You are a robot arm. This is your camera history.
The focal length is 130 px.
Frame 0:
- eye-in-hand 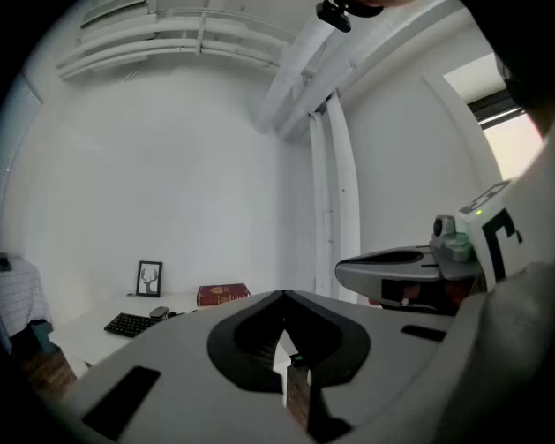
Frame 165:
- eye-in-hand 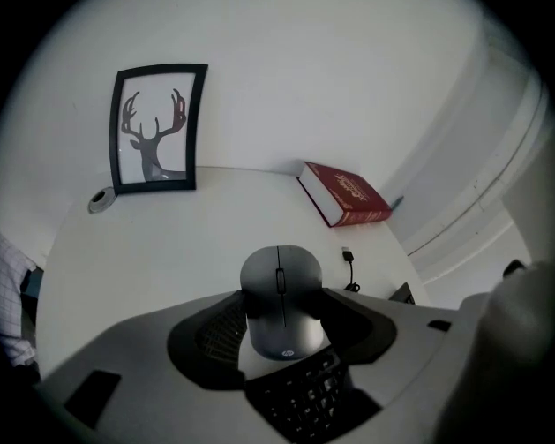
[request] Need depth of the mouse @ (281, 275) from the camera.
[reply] Roughly 8.1 centimetres from the viewpoint.
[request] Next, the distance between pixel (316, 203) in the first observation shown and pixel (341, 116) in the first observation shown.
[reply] About 53.9 centimetres apart.
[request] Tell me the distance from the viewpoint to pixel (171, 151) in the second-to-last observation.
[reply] Looks like 72.0 centimetres.
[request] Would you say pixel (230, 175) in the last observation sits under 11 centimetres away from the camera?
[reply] No
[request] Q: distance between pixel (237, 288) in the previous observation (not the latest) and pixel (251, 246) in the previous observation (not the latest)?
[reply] About 27.2 centimetres.
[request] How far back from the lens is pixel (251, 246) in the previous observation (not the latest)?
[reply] Its depth is about 85.9 centimetres.
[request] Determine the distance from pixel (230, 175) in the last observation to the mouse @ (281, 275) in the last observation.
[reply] Close to 24.3 centimetres.
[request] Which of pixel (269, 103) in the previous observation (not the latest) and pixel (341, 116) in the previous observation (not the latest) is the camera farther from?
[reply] pixel (269, 103) in the previous observation (not the latest)
